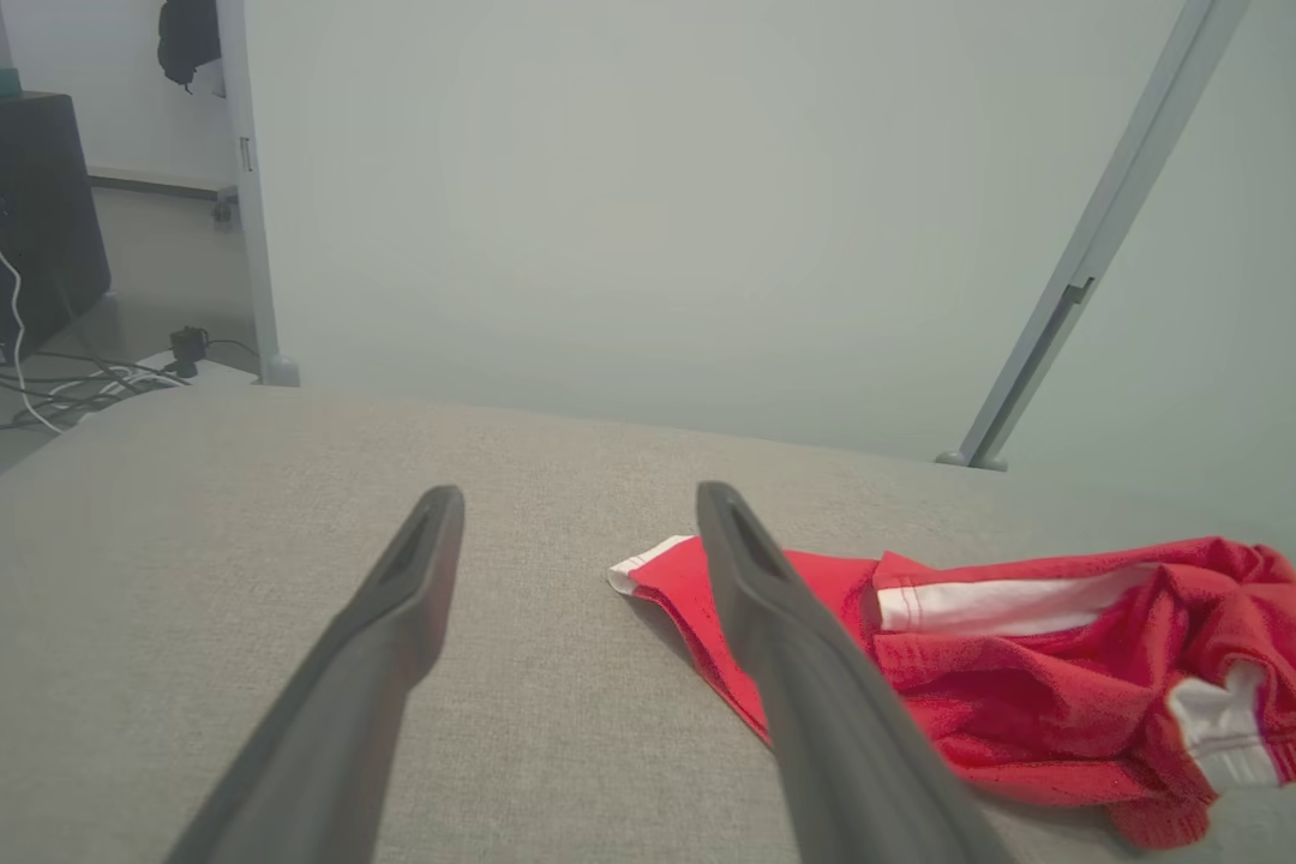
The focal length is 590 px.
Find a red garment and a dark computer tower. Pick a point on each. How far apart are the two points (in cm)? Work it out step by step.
Red garment: at (1104, 676), depth ≈ 22.4 cm
Dark computer tower: at (11, 133), depth ≈ 111.7 cm
Gap in the image plane ≈ 155.6 cm
Depth gap = 111.7 - 22.4 = 89.3 cm
Total distance = √(gap in the image plane² + depth gap²) = √(155.6² + 89.3²) = 179.4 cm
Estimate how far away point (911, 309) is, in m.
0.757
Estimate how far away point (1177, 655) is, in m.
0.228
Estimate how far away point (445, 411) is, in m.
0.485
